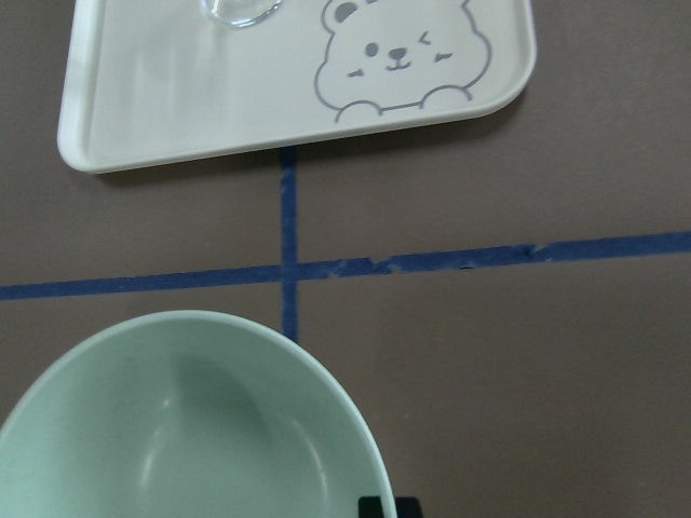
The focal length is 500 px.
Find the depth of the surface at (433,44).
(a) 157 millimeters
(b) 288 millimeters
(b) 288 millimeters
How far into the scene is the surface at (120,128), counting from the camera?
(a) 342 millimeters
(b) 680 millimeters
(a) 342 millimeters
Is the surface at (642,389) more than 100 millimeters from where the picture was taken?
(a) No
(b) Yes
(b) Yes
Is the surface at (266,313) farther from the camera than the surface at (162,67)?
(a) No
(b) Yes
(a) No
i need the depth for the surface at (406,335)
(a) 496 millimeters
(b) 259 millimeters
(b) 259 millimeters
